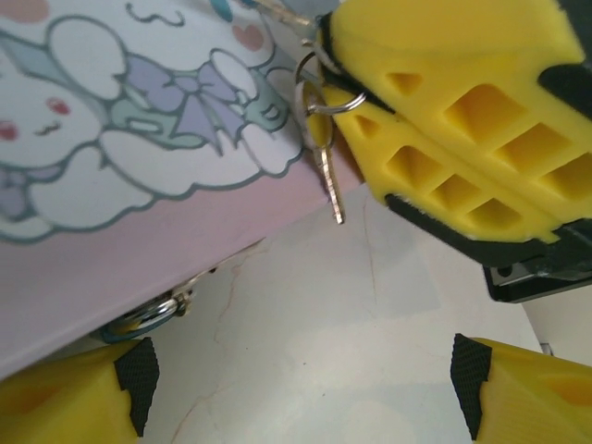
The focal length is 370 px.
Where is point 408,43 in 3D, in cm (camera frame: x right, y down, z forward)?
(1.9, -3.1, 6.2)

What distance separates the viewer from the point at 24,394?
0.228 feet

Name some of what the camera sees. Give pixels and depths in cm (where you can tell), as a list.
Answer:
- thin silver key (328,180): 7.9 cm
- small key ring (319,88)
- padlock (139,317)

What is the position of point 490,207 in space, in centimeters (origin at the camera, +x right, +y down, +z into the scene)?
(4.6, -0.3, 8.6)

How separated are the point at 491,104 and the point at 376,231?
18.4 centimetres

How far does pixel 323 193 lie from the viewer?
0.260 ft

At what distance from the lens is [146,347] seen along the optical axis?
0.293 feet

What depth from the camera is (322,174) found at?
0.261ft

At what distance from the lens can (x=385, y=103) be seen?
0.228 feet

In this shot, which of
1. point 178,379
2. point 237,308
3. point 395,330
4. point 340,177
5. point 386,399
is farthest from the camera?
point 395,330

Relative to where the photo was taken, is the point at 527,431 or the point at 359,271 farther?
the point at 359,271

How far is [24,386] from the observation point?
7.0 cm

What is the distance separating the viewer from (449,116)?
0.068m

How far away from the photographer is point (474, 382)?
0.083 m

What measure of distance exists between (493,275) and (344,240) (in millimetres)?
96

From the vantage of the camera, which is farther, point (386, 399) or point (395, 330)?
point (395, 330)

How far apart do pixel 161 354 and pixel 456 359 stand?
0.087 metres

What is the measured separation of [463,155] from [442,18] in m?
0.026
